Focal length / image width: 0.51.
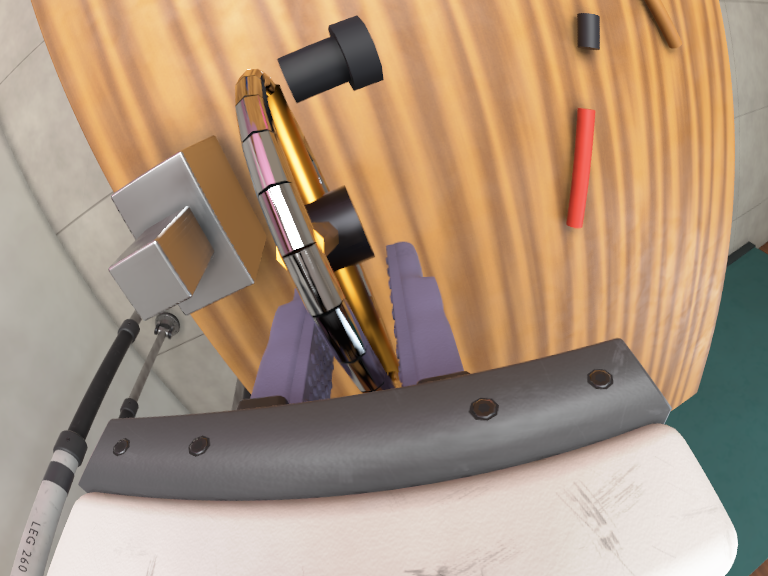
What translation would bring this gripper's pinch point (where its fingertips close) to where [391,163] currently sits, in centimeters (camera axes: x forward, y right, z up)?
(16.4, 1.5, 9.9)

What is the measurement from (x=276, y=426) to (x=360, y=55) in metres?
0.106

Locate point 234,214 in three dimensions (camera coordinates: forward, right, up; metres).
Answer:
(0.259, -0.106, 0.052)

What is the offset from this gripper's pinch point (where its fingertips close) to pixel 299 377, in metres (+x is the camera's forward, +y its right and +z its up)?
(-0.060, -0.012, -0.028)

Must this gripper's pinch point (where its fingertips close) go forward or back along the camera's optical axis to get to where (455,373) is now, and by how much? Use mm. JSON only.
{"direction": "back", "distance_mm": 71}

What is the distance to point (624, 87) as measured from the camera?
310 mm

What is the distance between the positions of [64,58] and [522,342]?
1.834 ft

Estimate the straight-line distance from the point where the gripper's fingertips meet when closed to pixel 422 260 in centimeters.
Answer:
21.8

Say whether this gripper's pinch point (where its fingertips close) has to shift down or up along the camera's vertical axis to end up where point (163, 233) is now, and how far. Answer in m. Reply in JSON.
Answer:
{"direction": "up", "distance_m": 0.022}

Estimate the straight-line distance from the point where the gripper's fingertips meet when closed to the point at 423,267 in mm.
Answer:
222

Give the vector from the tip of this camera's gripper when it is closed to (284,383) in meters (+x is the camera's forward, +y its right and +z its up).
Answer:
(-0.062, -0.015, -0.029)

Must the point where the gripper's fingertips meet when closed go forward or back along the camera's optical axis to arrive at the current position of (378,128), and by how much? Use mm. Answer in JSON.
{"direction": "forward", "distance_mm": 148}

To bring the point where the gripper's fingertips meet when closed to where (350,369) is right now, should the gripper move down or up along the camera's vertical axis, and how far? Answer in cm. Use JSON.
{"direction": "down", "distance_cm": 2.3}

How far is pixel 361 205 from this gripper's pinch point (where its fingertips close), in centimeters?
18.9

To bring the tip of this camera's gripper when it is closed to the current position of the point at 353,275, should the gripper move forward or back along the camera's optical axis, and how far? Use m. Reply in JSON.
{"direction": "back", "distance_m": 0.026}

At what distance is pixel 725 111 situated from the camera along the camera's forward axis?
0.336m

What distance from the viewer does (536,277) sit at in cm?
39.9

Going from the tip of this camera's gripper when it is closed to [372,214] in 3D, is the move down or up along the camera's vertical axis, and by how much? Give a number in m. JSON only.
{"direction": "up", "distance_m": 0.058}

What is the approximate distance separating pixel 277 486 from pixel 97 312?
1.489 metres

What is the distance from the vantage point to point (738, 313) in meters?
1.370
